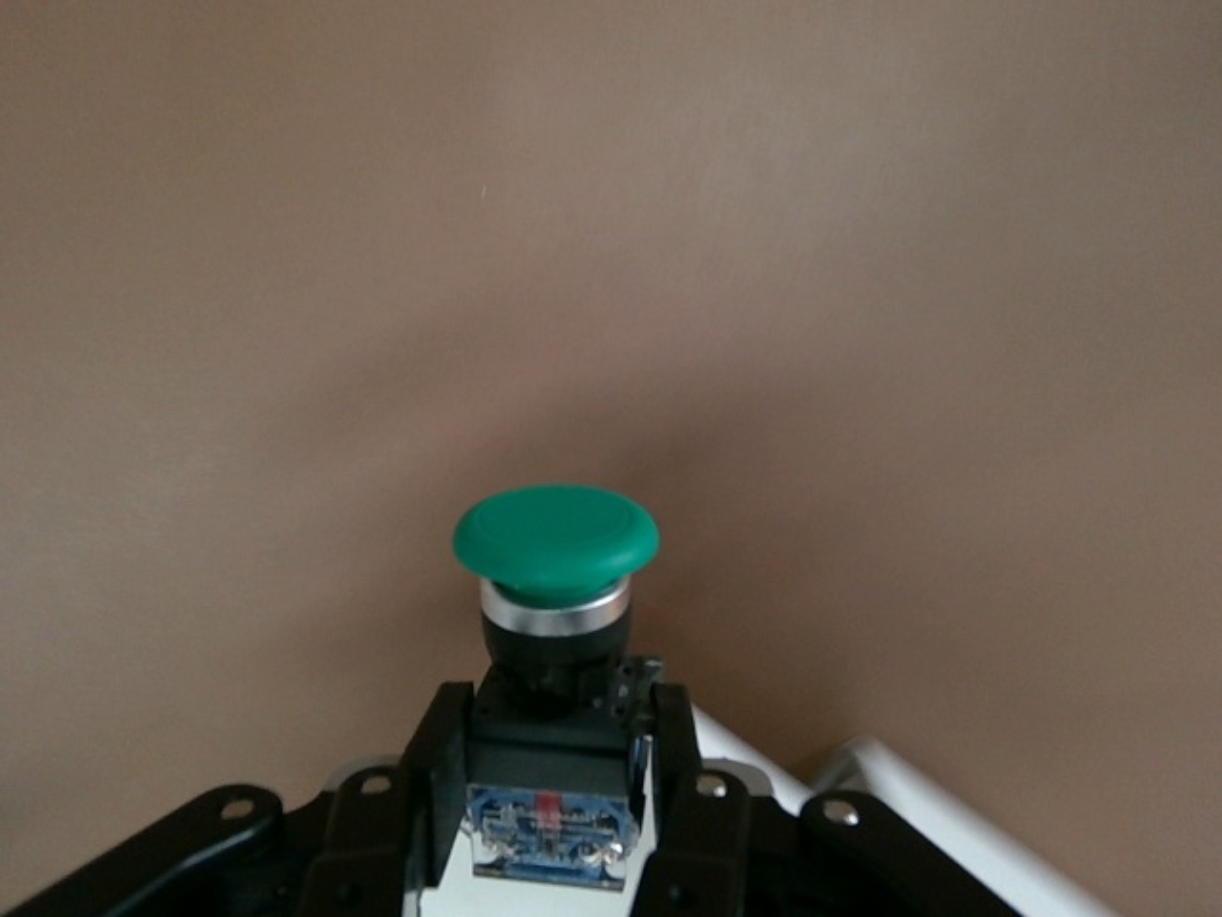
Q: What's the actual width across the green-capped button? Tell me briefly.
A: I'd say 3.9cm.
Q: I'd like the distance from the camera to the green-capped button. Tell me briefly.
A: Looks like 13.8cm.
